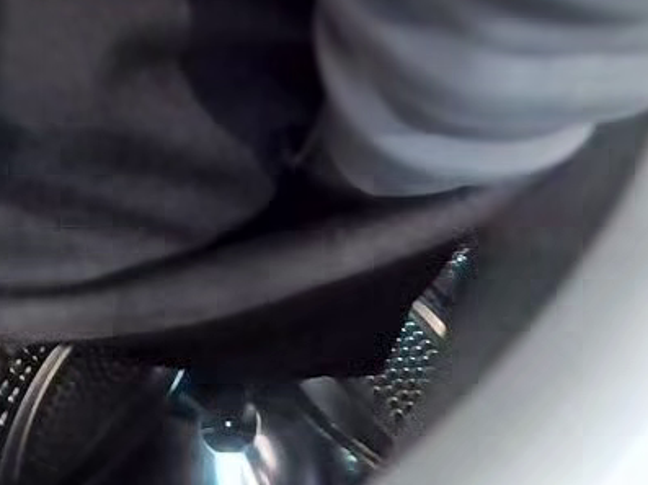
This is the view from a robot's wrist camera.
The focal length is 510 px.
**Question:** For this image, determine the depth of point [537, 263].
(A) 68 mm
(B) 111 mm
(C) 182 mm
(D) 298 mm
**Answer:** (A) 68 mm

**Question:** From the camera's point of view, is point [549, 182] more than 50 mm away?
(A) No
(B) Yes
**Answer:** (B) Yes

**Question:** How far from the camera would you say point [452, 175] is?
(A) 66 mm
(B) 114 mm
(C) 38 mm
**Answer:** (A) 66 mm

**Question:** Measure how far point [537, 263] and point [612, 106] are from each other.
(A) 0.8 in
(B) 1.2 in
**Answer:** (A) 0.8 in

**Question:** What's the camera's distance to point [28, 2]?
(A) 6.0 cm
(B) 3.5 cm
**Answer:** (A) 6.0 cm

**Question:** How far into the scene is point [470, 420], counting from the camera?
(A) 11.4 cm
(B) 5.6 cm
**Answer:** (B) 5.6 cm

